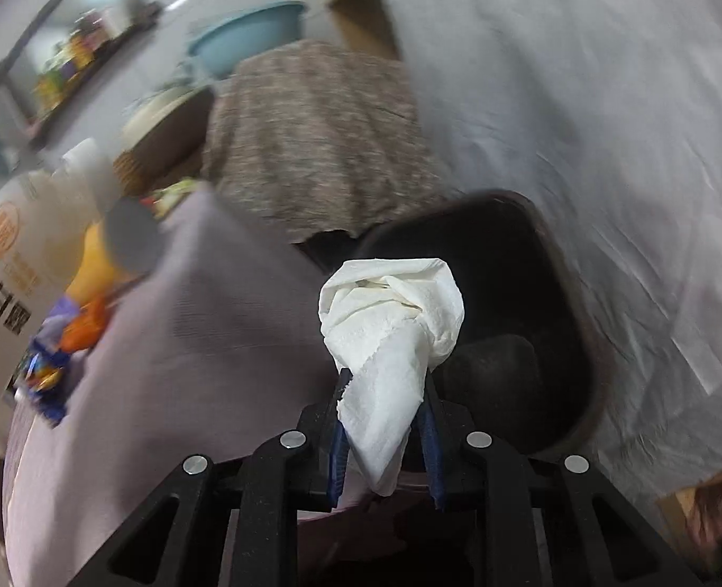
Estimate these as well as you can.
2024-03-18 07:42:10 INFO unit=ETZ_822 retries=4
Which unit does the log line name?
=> ETZ_822
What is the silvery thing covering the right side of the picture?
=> A wrinkled grey sheet
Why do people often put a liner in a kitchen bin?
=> It keeps the bin clean and makes the rubbish easier to take out.
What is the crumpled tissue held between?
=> The two black gripper jaws
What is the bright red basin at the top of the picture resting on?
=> The basin is light blue, not red; it seems to rest on something under a patterned cloth.
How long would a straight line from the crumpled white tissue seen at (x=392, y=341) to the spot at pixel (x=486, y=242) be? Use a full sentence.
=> From the crumpled white tissue seen at (x=392, y=341) to the spot at pixel (x=486, y=242) it is 30.0 cm.
